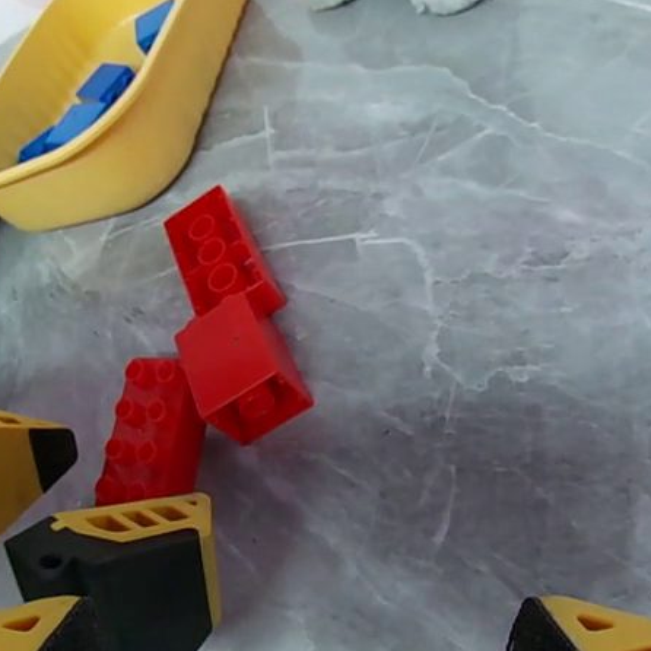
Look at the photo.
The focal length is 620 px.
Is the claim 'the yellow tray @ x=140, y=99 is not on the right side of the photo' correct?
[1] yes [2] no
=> [1]
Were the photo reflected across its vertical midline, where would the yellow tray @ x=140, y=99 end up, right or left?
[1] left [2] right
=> [2]
